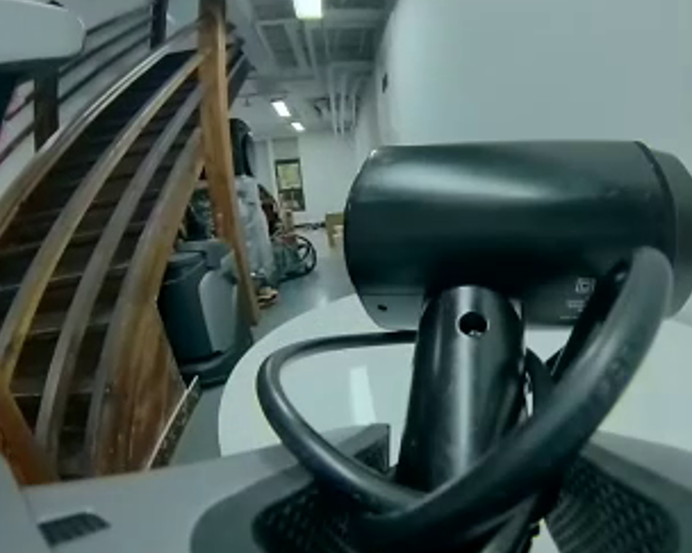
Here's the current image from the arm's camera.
Tell me the distance from the camera to point (360, 365). I need it in millimeters. Number only.
450
Which of these is closer to the viewer: point (454, 69) or point (267, 174)?
point (454, 69)
Need depth of point (149, 299) from the camera. I need it in millimeters. Number only.
1647
Say which is nearer to the lens: point (515, 101) or point (203, 130).
point (515, 101)
I'm wondering how far point (504, 87) is from point (515, 101). I need it in millimeters. Number only.
82
What's the range from the camera to point (504, 87)? I need it in millimeters. Number only.
786
